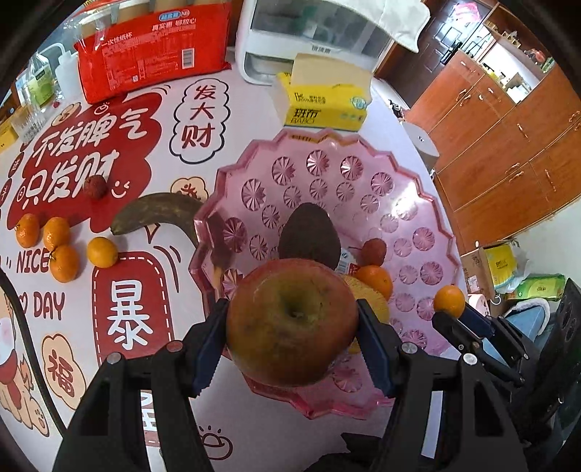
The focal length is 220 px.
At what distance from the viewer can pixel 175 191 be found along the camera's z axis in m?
0.23

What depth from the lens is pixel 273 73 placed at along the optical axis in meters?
0.31

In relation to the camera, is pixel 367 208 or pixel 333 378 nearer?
pixel 333 378

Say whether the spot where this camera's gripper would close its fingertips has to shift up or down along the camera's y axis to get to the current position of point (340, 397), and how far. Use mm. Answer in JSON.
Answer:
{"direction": "down", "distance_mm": 80}

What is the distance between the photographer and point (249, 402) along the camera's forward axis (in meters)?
0.17

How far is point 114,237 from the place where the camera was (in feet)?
0.62

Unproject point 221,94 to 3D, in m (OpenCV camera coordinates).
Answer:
(-0.113, -0.255, 0.298)

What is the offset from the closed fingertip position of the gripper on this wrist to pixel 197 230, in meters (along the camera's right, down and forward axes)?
(-0.064, -0.046, 0.018)

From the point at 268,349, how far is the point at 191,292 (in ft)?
0.47

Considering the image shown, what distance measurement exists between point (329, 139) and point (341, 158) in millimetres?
26

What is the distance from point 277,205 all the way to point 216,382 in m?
0.18

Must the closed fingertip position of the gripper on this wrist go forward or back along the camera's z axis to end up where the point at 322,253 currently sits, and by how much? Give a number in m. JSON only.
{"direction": "forward", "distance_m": 0.053}

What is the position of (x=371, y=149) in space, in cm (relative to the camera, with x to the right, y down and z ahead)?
(9.7, -11.4, 23.4)

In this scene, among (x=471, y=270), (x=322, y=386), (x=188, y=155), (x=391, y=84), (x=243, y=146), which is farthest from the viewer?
(x=391, y=84)

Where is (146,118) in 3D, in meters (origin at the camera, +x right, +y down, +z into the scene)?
(-0.217, -0.195, 0.248)

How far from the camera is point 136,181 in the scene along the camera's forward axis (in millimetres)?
215

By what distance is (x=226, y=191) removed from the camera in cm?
16.8

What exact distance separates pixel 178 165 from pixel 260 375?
0.819 feet

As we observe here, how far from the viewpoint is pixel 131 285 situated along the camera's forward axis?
0.590 ft

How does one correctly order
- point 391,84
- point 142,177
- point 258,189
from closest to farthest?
1. point 258,189
2. point 142,177
3. point 391,84

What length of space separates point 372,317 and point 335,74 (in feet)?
1.12

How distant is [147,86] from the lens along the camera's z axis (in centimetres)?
27.0

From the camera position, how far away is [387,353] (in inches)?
2.77

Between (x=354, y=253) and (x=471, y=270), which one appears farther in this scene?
(x=471, y=270)

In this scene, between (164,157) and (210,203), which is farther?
(164,157)

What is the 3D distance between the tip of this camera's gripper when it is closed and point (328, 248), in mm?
73

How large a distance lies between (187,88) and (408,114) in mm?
2102
